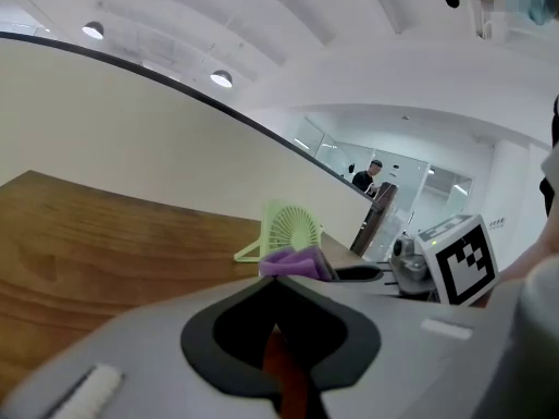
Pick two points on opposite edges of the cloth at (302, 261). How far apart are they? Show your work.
Actual size ≈ 7.6 cm
Edges: (263, 259), (329, 264)
Size in the image = √((329 - 263)² + (264 - 259)²) = 66 px
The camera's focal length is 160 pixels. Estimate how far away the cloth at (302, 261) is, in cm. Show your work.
Distance = focal length · actual size / size in the image = 160 · 7.6 / 66 = 18.4 cm
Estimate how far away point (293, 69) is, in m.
3.272
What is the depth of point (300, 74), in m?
3.011
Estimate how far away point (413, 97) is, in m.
1.350
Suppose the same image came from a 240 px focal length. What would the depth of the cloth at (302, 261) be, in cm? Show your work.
Distance = focal length · actual size / size in the image = 240 · 7.6 / 66 = 27.6 cm
